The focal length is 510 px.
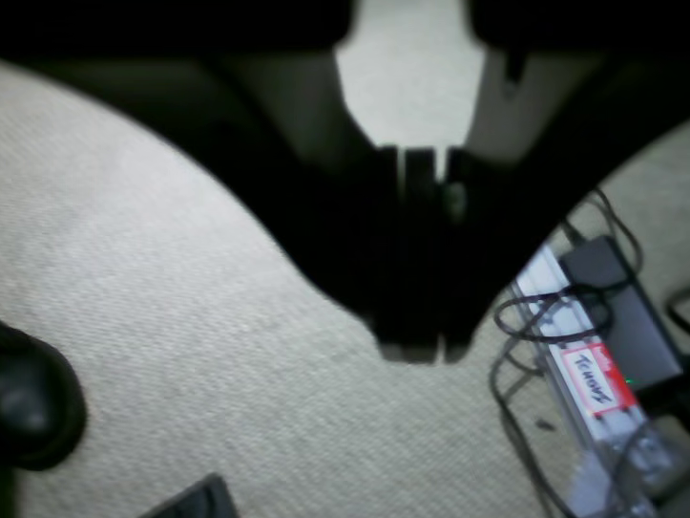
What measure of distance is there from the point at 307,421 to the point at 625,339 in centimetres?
38.6

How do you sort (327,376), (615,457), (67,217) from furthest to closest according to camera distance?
(67,217) > (327,376) > (615,457)

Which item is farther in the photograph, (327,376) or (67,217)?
(67,217)

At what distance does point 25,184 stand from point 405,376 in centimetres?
67.0

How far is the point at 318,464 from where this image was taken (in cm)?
54.6

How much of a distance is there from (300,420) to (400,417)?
0.114m

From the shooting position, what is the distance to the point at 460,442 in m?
0.540

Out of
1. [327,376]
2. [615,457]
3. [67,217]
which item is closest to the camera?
[615,457]

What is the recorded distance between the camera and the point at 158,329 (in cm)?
67.3

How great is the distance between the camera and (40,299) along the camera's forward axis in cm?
72.3

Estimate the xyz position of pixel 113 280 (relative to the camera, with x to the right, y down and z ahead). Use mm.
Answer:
(-309, 30, 728)

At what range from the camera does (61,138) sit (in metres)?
0.925

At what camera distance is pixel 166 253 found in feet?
2.452

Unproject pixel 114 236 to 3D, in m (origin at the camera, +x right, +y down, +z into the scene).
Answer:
(-0.328, -0.031, 0.778)

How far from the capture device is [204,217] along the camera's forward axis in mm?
783

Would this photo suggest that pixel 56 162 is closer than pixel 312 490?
No

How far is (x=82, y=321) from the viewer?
69.2 centimetres

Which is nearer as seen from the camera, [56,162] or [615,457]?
[615,457]

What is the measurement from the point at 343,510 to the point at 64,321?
1.427 feet

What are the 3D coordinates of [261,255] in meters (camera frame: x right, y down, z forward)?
(-0.117, -0.005, 0.726)

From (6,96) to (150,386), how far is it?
27.47 inches

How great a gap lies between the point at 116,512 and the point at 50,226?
44.3 centimetres

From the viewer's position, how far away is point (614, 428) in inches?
19.22
